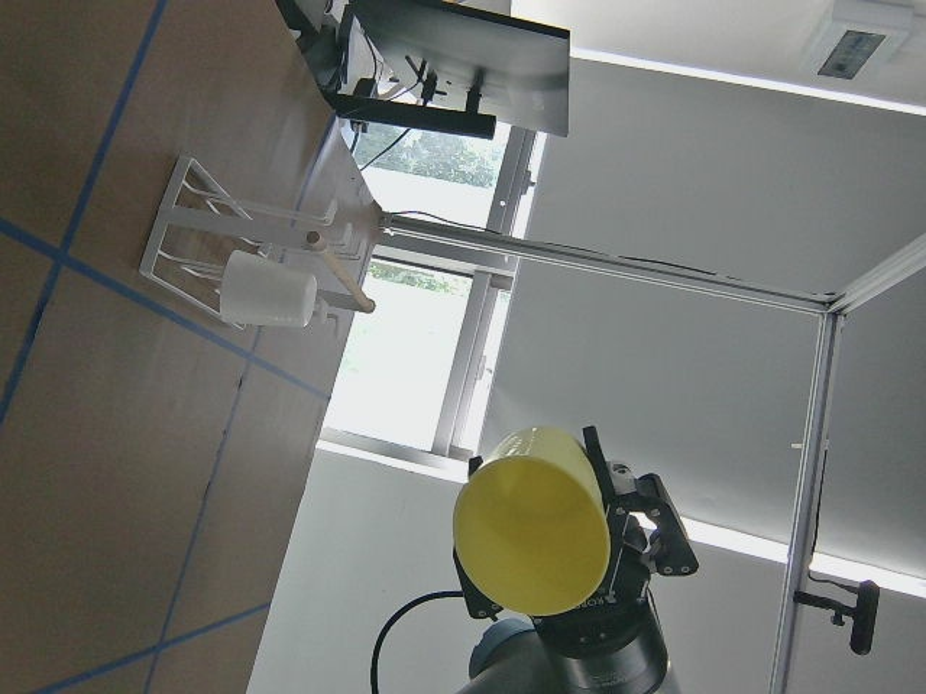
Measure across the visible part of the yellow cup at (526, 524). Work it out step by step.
True size ≈ 8.7 cm
Edges: (455, 540), (602, 508)
Apparent size = sqrt((602 - 455)^2 + (540 - 508)^2) = 150 px
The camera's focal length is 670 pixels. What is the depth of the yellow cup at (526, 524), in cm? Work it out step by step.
Distance from the camera = focal length * true size / apparent size = 670 * 8.7 / 150 = 38.9 cm
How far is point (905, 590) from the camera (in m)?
2.267
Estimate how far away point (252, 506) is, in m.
1.075
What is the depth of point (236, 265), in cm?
67.6
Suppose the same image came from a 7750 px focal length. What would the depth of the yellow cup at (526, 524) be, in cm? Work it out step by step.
Distance from the camera = focal length * true size / apparent size = 7750 * 8.7 / 150 = 449.5 cm
